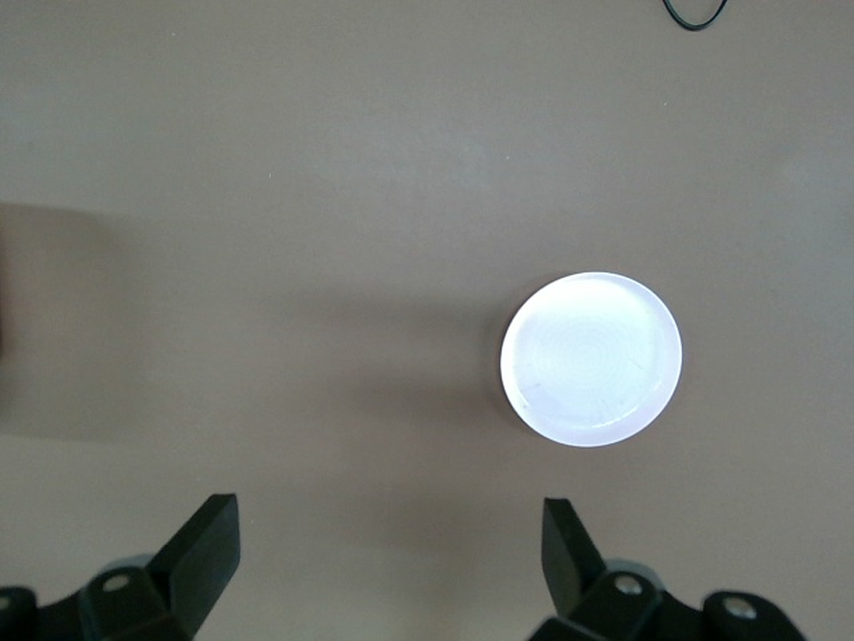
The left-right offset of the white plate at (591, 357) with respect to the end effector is 0.18 metres to the right.
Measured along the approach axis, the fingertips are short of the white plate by 0.38 metres.
